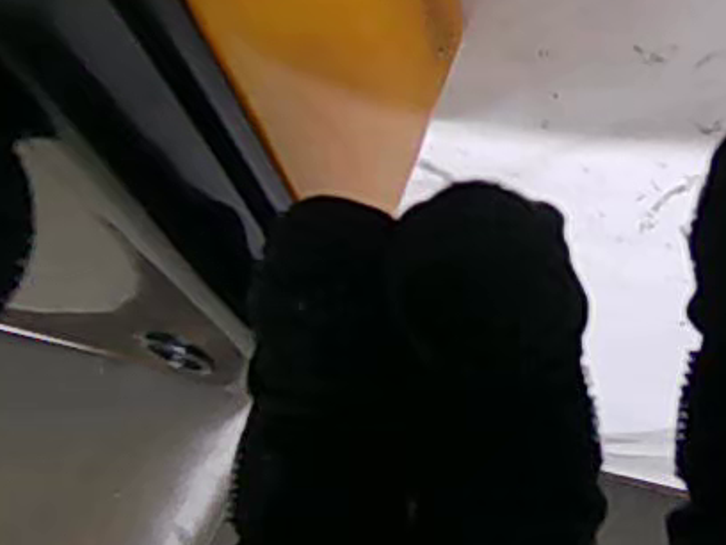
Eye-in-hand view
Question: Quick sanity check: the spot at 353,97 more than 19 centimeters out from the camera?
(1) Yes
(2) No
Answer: 2

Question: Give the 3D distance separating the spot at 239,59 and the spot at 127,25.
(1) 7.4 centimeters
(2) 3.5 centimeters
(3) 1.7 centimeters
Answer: 3

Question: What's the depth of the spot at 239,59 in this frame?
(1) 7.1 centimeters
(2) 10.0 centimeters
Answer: 2

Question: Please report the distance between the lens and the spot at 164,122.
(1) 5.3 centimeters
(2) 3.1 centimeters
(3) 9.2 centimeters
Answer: 3

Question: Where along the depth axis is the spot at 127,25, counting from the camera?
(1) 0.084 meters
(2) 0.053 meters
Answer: 1

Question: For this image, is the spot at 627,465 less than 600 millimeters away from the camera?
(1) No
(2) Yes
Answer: 2

